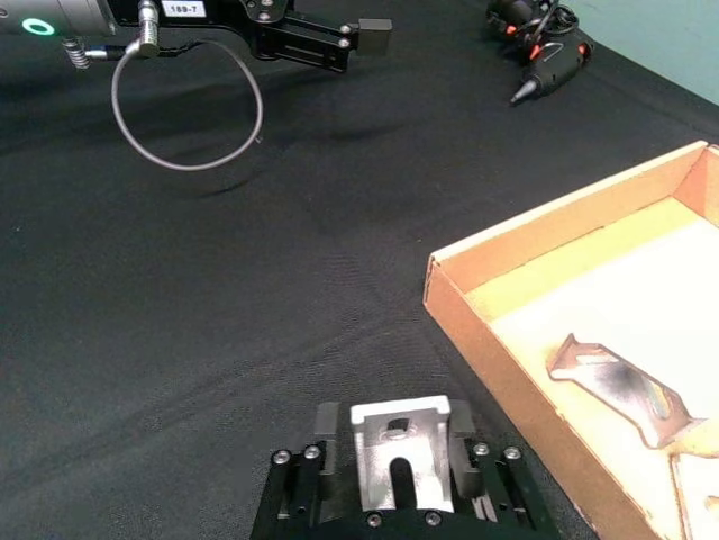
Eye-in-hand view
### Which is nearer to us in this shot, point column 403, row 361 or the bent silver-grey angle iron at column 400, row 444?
That's the bent silver-grey angle iron at column 400, row 444.

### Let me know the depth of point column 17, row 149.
Maybe 325 mm.

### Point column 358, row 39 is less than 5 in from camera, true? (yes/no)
No.

